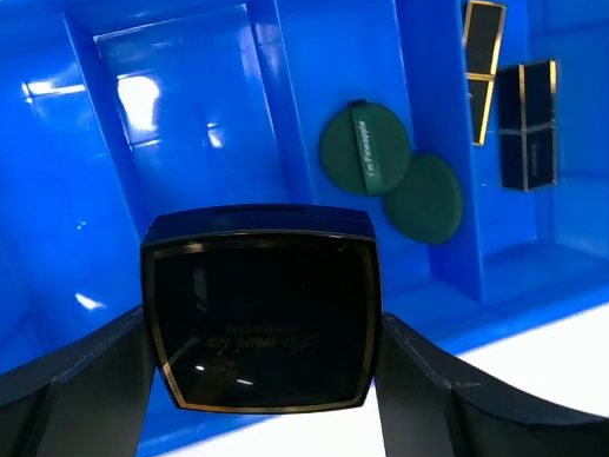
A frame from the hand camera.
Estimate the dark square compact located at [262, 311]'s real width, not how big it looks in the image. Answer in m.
0.066 m.
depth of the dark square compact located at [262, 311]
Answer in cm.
12.9 cm.
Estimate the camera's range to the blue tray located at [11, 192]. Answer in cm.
23.8 cm.
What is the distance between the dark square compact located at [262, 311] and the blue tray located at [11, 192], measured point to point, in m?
0.181 m.
